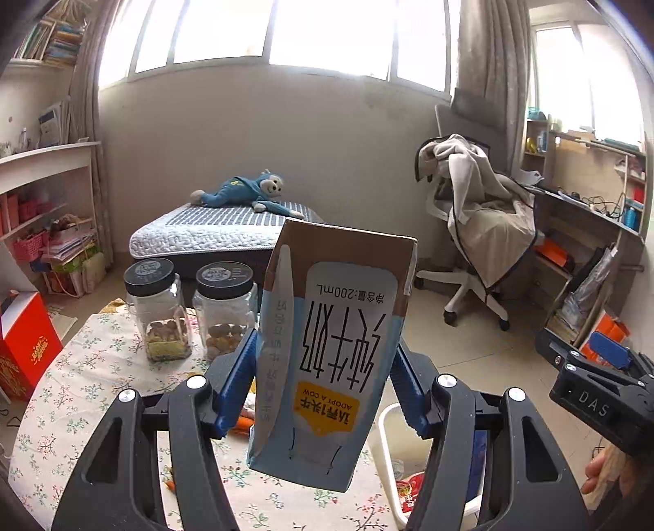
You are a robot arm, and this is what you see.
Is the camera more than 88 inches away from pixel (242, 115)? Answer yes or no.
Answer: no
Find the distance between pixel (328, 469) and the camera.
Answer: approximately 3.2 inches
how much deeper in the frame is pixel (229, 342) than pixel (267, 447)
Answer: approximately 11.7 inches
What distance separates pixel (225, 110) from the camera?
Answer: approximately 36.8 inches
